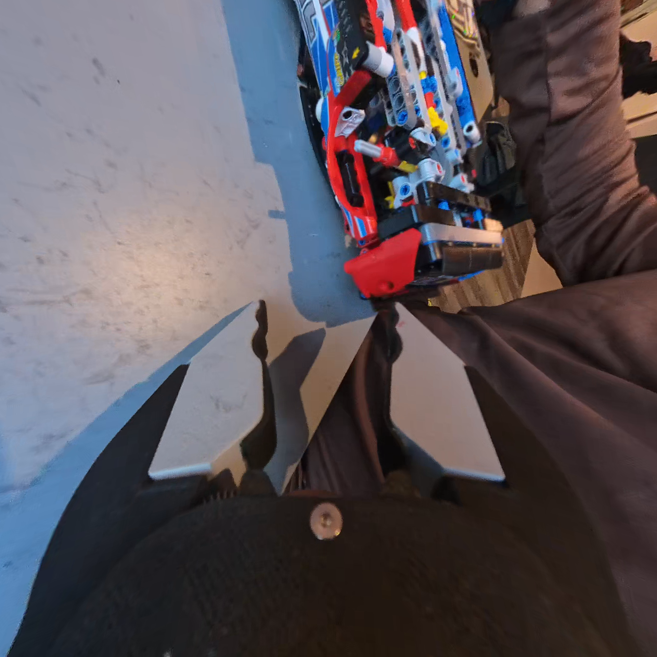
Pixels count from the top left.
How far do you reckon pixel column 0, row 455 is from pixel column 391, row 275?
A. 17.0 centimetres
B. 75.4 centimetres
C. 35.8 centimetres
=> A
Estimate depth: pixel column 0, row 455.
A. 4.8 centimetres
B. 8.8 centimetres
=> B
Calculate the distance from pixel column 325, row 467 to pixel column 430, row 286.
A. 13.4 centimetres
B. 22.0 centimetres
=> A
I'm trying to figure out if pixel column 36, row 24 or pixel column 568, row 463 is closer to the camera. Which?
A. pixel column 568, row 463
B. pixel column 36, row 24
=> B
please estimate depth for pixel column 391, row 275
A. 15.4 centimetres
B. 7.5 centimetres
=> A
